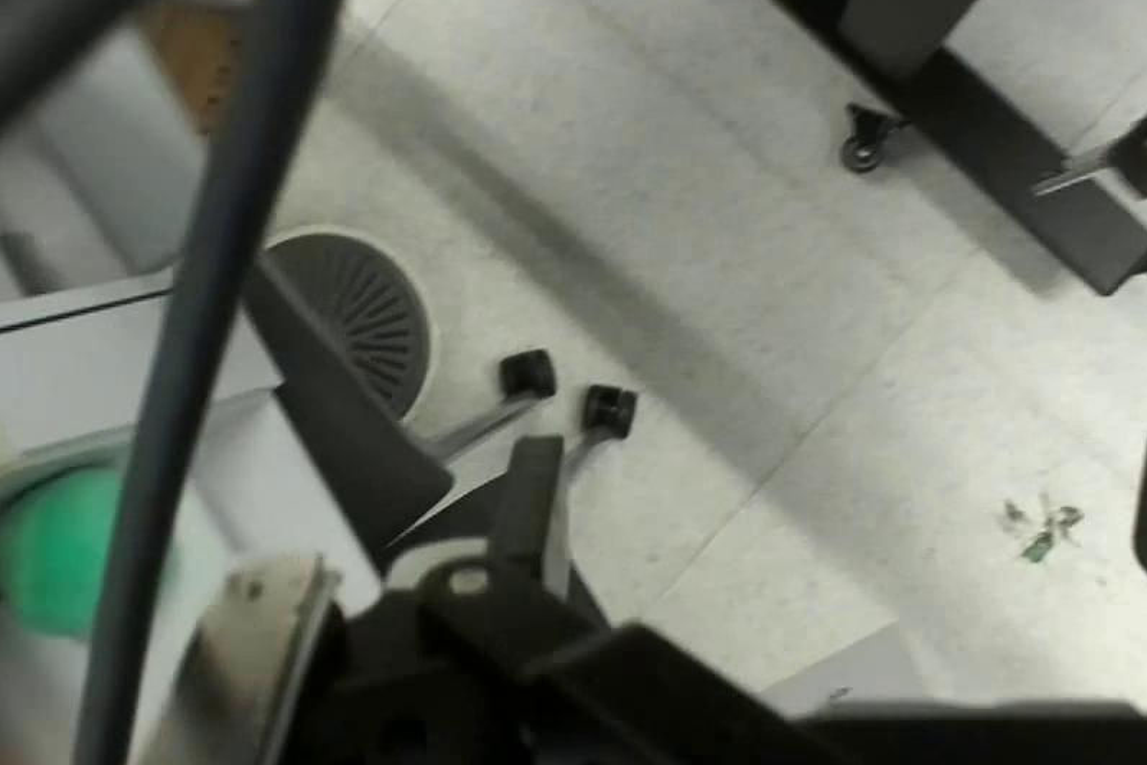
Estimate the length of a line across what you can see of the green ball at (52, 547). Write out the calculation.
Actual size ≈ 6.1 cm
Edges: (36, 630), (67, 473)
Size in pixels = √((67 - 36)² + (630 - 473)²) = 160 px
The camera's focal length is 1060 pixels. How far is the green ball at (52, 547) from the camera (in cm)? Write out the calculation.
Depth = focal length · actual size / size in pixels = 1060 · 6.1 / 160 = 40.4 cm
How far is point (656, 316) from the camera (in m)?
1.09
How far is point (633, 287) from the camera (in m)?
1.09
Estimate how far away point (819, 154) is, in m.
1.07
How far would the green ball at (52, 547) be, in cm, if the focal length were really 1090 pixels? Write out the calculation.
Depth = focal length · actual size / size in pixels = 1090 · 6.1 / 160 = 41.6 cm
